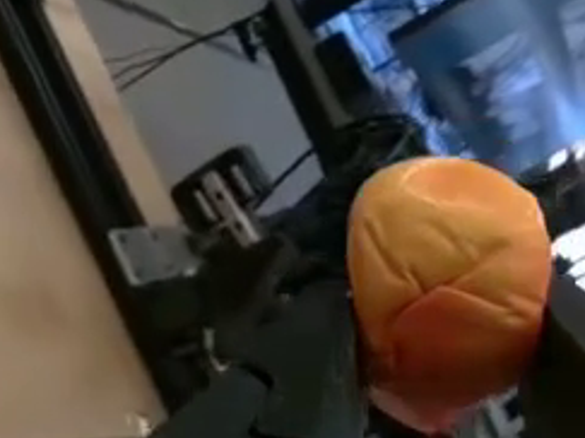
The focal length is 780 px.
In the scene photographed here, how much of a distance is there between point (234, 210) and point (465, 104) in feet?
2.752

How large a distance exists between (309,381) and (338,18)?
1.221 meters

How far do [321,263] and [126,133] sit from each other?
419 millimetres

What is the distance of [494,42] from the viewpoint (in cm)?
108.5

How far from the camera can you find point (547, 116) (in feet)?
4.466

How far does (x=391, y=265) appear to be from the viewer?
9.4cm

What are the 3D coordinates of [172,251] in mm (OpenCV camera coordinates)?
(-109, 29, 739)

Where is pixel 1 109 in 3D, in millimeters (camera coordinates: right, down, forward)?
(-233, -90, 649)

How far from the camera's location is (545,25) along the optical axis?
109.3cm

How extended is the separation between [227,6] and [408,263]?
5.247 metres

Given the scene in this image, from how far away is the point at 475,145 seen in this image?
4.433ft

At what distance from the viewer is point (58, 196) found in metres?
0.664

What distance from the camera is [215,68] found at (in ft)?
13.238

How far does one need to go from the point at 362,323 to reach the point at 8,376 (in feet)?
1.564

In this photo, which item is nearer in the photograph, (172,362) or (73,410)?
(73,410)

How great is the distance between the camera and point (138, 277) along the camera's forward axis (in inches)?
26.47

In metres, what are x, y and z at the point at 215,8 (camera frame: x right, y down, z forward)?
(-0.470, -1.311, 4.825)

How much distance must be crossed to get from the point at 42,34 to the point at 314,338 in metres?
0.717

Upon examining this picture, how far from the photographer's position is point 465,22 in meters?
1.025
